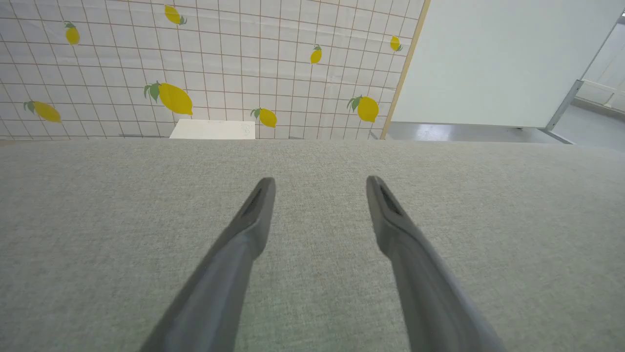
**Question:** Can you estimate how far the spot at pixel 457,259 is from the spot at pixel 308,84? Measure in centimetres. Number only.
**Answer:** 65.9

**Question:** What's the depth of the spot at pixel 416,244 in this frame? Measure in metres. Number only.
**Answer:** 0.089

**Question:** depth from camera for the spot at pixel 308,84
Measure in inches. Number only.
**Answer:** 28.6

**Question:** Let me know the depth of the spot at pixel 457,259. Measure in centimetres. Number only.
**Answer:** 15.6

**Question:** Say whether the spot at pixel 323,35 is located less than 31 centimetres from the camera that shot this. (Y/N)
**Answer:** N

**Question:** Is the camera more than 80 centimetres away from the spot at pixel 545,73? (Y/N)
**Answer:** Y

